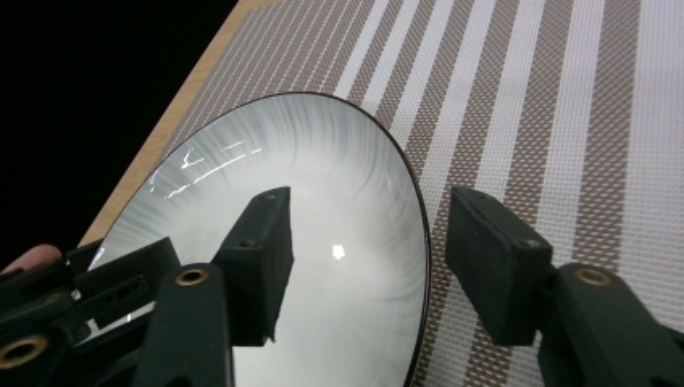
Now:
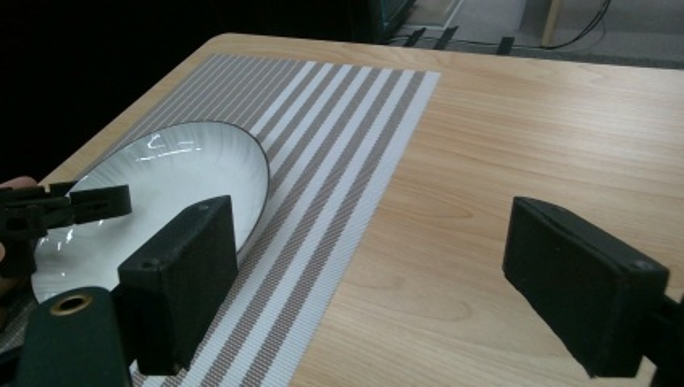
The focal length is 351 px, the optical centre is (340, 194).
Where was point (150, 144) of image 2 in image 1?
[188, 158]
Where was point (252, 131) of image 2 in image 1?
[338, 93]
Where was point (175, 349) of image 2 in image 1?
on the gripper
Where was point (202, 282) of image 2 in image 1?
on the gripper
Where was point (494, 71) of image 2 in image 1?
out of view
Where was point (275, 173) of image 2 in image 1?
[401, 160]
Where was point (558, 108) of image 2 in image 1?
out of view
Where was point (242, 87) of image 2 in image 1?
[301, 38]
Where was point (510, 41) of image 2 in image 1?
out of view
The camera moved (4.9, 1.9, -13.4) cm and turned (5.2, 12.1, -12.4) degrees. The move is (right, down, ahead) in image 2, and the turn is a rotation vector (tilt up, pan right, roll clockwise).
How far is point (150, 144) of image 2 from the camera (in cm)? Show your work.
Same point in image 1: (188, 158)
Lens distortion: small
Without the rotation = (188, 158) rotated by (-5.2, -12.1, 12.4) degrees = (102, 143)
Parallax in x = 102 − 150 = -48 px
Pixels from centre = 102 − 340 = -238 px
Depth = (focal length × move right − pixels from centre × move ahead) / parallax = (351 × 4.9 − (-238) × (-13.4)) / (-48) = (1719.9 − 3189.2) / (-48) = -1469.3 / (-48) = 30.6 cm
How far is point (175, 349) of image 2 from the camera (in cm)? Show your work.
Same point in image 1: it moves with the camera, so can't triangulate
Estimated depth ≈ 6.5 cm
